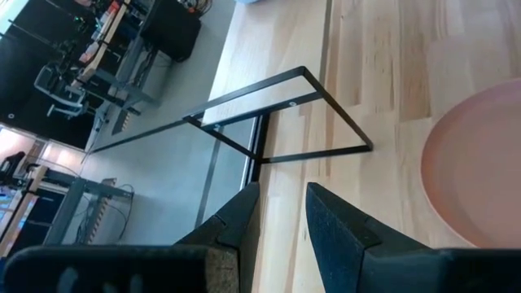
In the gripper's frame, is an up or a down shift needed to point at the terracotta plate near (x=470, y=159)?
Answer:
down
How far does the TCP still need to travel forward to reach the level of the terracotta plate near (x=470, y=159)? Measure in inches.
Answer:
6.5
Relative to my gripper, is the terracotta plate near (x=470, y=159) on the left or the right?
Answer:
right
